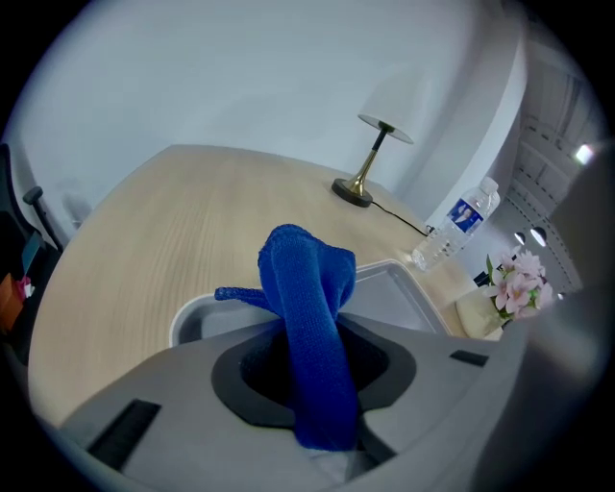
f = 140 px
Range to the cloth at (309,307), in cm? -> 7.8
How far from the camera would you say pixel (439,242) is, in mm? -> 229
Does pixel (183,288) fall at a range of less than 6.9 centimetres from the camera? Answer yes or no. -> No
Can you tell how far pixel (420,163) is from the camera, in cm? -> 72.7
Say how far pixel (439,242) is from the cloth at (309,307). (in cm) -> 30.2
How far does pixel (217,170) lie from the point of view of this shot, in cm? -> 27.6
